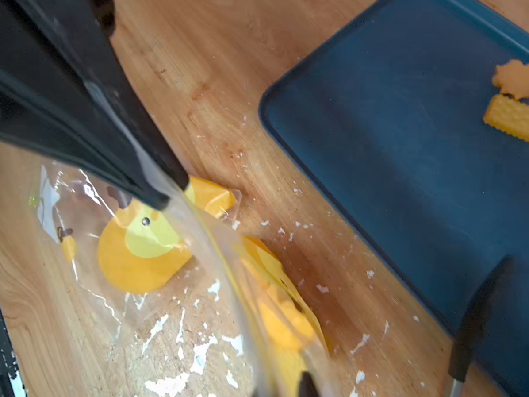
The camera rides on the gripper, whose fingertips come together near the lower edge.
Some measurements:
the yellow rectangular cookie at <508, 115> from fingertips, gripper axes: right by 21.4 cm; up by 4.4 cm; forward by 23.9 cm
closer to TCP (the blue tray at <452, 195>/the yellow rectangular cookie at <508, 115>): blue tray
